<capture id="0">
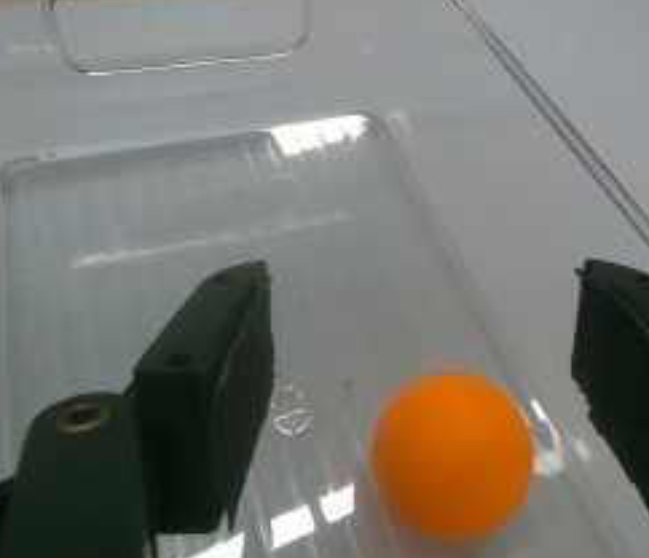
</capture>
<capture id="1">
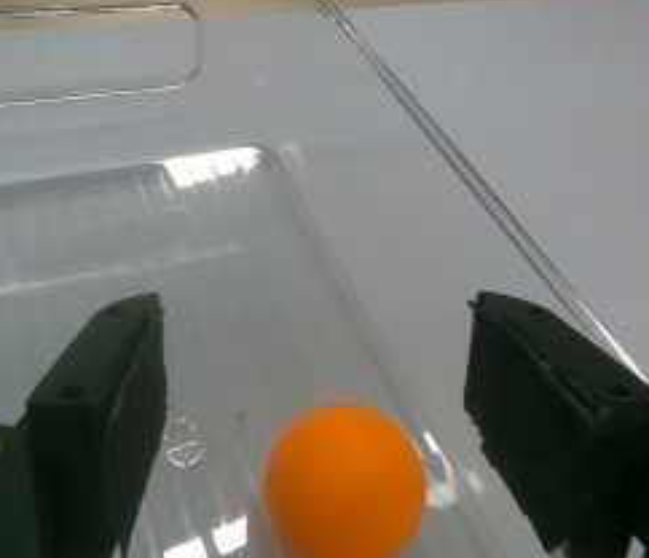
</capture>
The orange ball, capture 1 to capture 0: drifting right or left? right
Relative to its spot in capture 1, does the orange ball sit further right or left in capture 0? right
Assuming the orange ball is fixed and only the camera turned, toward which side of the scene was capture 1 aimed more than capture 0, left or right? right
